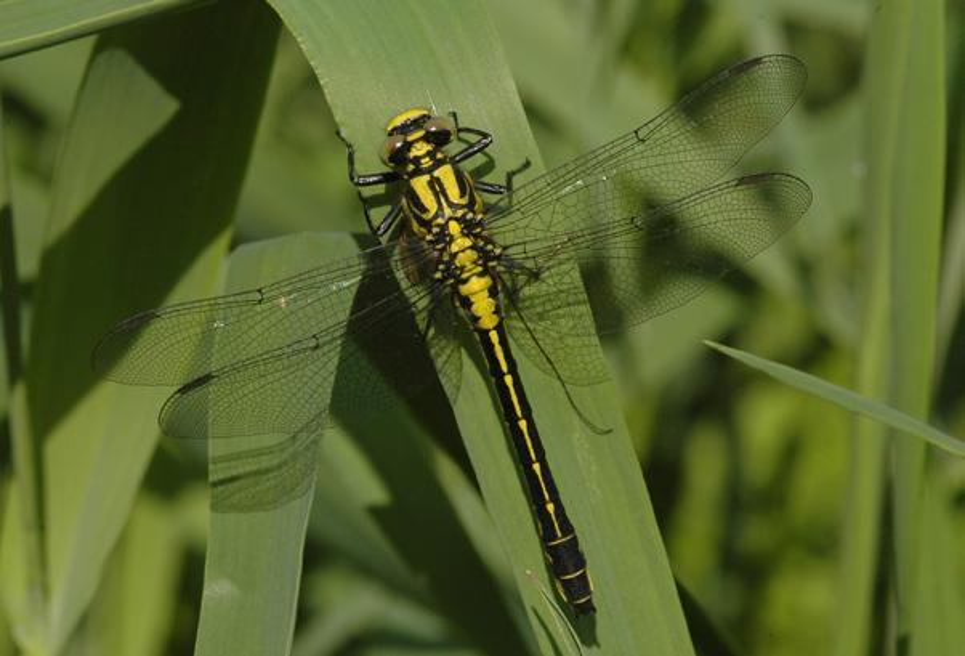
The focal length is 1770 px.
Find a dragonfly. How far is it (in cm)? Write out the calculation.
Pixel: (480, 286)
Edge pixels: (162, 425), (802, 89)
Apparent size = √((802 - 162)² + (425 - 89)²) = 723 px
Real size ≈ 6.3 cm
Depth = focal length × real size / apparent size = 1770 × 6.3 / 723 = 15.4 cm
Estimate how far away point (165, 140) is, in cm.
14.6
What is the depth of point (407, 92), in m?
0.138
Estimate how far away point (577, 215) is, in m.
0.157
